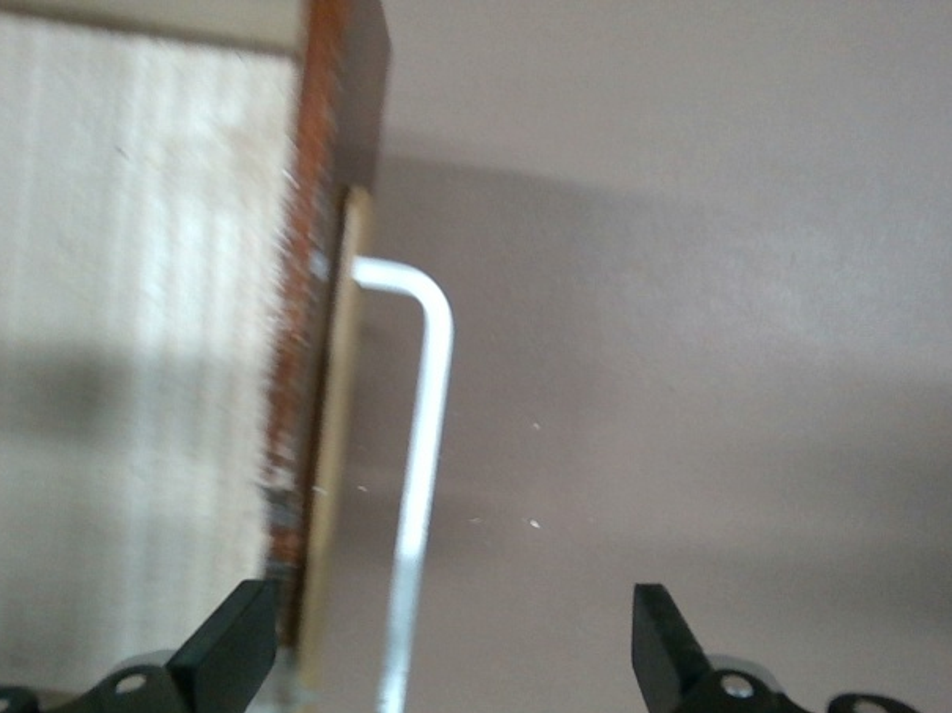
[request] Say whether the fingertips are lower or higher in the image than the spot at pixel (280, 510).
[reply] Lower
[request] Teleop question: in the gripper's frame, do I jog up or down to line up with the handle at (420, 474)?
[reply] Up
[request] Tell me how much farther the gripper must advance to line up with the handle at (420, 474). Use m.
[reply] ~0.040 m
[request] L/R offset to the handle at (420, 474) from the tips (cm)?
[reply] Left 1.3 cm
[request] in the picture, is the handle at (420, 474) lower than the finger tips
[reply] No
